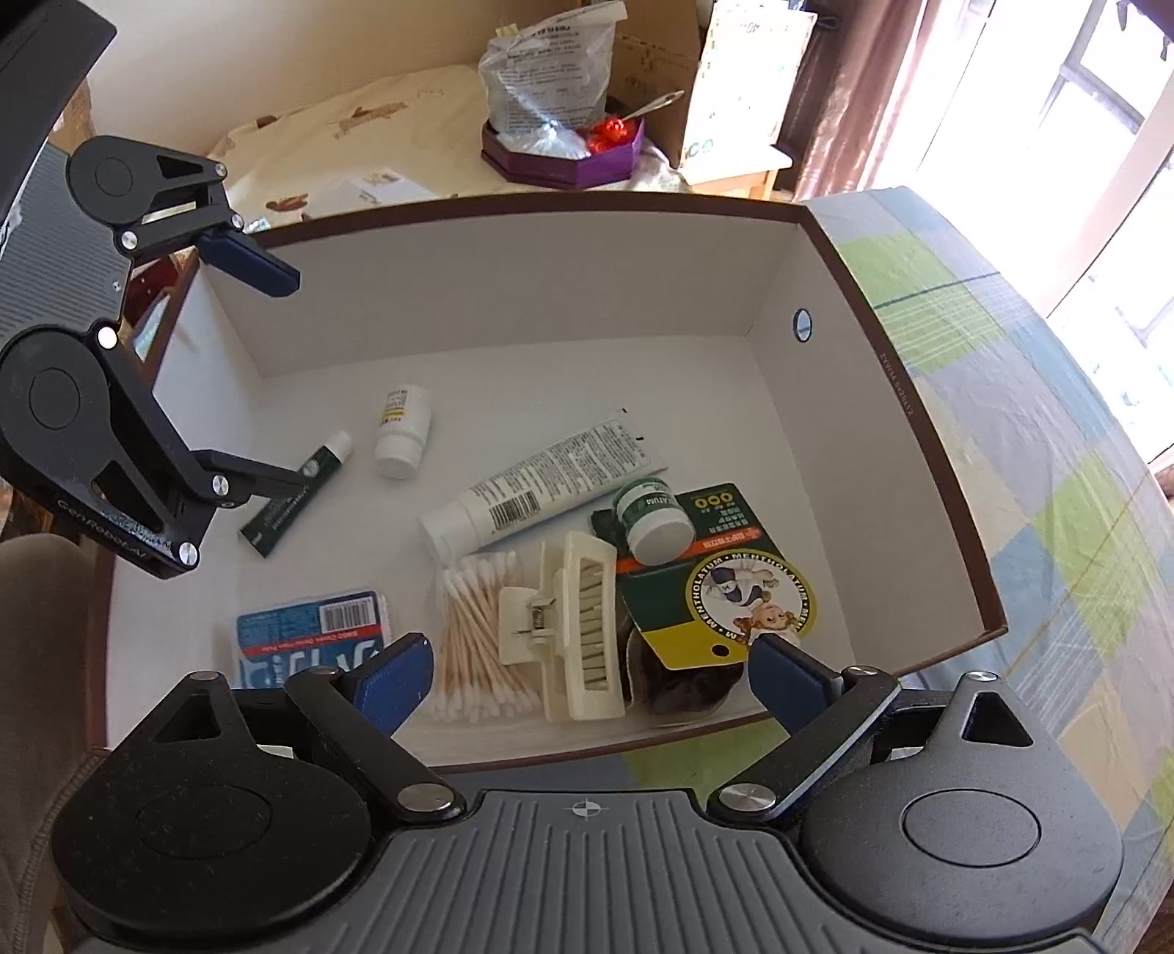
I'm trying to figure out if the box located at (735, 81) or the green packet is closer to the camera. Which?
Answer:
the green packet
width of the tube located at (588, 465)? In centimetres, please.
Answer:
3 centimeters
